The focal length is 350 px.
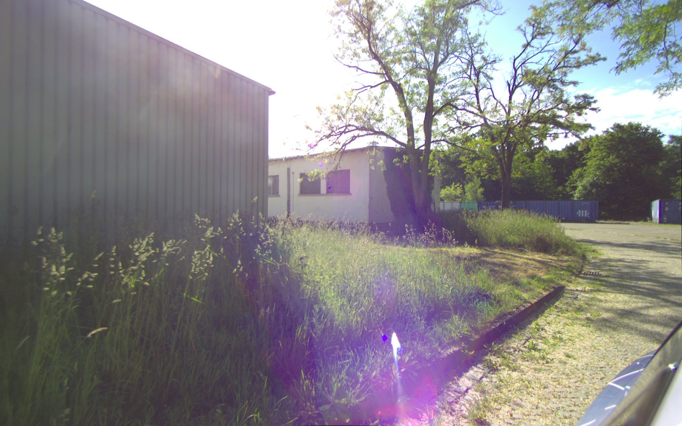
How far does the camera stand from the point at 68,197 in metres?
6.03

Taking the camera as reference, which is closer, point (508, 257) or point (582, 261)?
point (508, 257)

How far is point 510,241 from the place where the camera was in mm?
13733

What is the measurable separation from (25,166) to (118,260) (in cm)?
407

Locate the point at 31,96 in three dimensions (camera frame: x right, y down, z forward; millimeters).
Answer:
(-4840, -1711, 5589)

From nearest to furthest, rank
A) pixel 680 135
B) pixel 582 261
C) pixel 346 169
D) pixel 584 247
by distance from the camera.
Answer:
pixel 582 261 → pixel 584 247 → pixel 346 169 → pixel 680 135

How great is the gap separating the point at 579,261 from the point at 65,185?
12935 mm

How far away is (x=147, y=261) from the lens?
13.2 feet

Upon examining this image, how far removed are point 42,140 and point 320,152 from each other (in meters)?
11.9

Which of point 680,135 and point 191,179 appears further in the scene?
point 680,135

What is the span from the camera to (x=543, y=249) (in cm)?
1284

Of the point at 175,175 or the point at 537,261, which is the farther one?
the point at 537,261

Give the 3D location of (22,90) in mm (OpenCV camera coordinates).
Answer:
(-4901, -1780, 5513)

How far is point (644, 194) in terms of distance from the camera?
175 ft

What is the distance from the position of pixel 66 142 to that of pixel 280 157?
17289 millimetres

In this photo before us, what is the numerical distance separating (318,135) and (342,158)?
3389 mm

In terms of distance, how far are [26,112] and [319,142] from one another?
11482mm

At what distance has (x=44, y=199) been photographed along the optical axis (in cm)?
576

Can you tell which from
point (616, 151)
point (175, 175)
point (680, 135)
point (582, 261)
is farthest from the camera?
point (680, 135)

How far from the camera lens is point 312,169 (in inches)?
861

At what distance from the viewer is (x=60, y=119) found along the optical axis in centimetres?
588

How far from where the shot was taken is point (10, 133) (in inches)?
214

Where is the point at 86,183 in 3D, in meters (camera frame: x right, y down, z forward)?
(-4.40, -0.43, 6.19)
